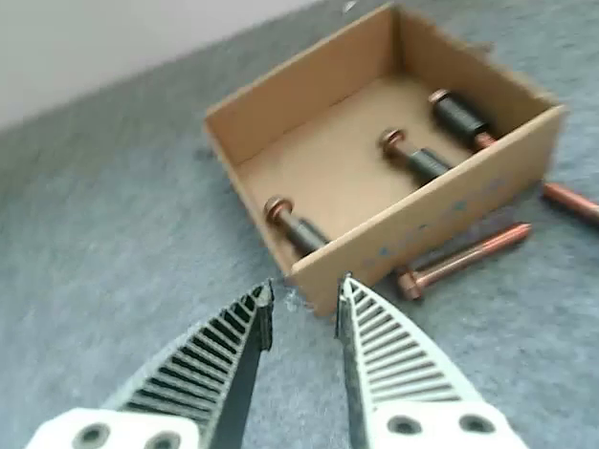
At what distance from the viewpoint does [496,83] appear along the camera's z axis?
245 millimetres

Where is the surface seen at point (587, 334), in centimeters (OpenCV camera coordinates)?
(13.2, 5.0, 19.8)

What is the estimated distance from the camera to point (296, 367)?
0.23 m

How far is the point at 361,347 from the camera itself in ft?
0.33

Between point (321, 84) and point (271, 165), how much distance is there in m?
0.07

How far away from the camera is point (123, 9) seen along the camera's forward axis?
0.41m

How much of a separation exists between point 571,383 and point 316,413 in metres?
0.12

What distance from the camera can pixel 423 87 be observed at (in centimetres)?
31.5

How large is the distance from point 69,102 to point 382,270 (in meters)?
0.42

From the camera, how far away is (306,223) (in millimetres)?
263

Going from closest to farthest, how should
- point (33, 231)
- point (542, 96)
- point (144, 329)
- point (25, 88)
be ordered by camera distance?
1. point (542, 96)
2. point (144, 329)
3. point (33, 231)
4. point (25, 88)

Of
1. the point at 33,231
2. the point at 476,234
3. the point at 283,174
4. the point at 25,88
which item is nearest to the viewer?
the point at 476,234

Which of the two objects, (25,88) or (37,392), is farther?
(25,88)

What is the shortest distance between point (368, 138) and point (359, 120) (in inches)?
0.78

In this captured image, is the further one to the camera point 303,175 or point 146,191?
point 146,191

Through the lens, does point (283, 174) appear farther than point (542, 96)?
Yes

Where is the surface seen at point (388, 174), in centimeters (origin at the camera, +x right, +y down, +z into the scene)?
(5.8, -3.3, 28.2)

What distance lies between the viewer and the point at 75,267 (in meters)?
0.33

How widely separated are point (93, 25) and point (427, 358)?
1.503 ft

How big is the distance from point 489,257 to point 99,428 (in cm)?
20.9

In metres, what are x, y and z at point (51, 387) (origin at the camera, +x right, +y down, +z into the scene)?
(-0.161, 0.106, 0.280)

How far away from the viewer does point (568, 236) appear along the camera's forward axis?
0.23m

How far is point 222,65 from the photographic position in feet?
1.39
